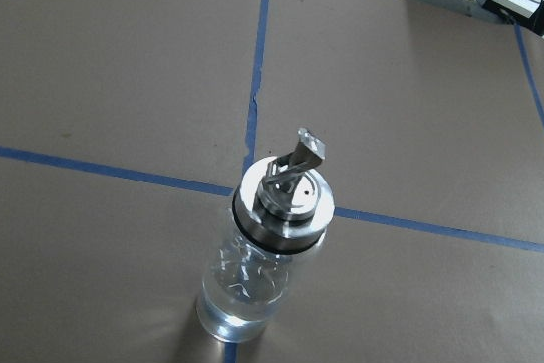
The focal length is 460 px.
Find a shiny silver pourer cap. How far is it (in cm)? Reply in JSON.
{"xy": [284, 201], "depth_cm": 23.1}
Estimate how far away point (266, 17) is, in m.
0.576
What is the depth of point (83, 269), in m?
0.356
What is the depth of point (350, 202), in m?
0.463
